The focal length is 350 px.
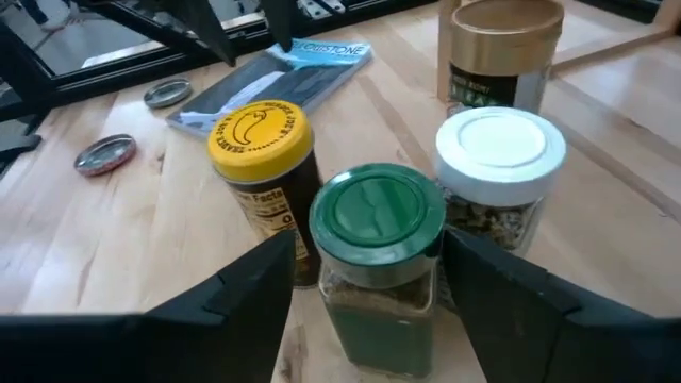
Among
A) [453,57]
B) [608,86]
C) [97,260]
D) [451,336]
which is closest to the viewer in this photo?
[451,336]

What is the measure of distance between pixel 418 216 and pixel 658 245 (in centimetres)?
18.5

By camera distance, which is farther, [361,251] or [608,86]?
[608,86]

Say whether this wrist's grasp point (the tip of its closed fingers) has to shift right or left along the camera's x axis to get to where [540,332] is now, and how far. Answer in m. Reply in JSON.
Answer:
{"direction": "right", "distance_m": 0.027}

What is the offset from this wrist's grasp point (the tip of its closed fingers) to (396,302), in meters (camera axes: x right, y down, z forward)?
(0.008, 0.019, 0.007)

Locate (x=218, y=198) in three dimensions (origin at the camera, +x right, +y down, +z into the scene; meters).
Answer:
(-0.101, 0.006, 0.290)

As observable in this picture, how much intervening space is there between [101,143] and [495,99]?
0.39m

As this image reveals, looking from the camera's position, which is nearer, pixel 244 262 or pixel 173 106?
pixel 244 262

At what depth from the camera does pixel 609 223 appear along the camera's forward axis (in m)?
0.21

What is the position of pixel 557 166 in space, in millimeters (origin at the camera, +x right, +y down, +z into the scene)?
(72, -8, 115)

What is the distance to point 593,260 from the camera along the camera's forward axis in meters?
0.20

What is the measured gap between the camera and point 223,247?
252mm

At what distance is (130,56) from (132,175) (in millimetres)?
293

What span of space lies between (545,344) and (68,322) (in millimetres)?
73

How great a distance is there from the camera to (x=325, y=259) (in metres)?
0.11

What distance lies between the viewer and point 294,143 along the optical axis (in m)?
0.15

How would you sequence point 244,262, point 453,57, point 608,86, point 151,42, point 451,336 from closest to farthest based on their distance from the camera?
1. point 244,262
2. point 451,336
3. point 453,57
4. point 608,86
5. point 151,42

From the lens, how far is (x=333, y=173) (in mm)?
288

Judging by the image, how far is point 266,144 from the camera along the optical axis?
5.86 inches

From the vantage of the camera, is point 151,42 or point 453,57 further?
point 151,42

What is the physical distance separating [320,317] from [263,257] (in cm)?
13.3

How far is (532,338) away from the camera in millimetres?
67

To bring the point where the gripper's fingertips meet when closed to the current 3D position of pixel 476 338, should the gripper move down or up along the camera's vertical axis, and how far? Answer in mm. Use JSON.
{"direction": "down", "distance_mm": 19}

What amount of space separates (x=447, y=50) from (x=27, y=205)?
1.369 ft

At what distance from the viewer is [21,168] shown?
0.38 meters

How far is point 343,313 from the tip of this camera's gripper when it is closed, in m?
0.03

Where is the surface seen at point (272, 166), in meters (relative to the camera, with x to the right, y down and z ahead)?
(-0.028, -0.010, 0.147)
